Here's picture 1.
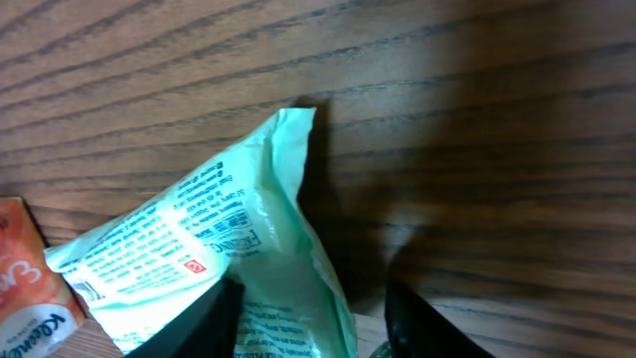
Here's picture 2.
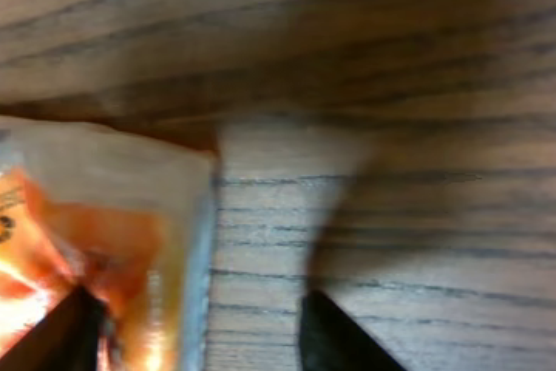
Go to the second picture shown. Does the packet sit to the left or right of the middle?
left
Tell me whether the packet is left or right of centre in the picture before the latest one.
left
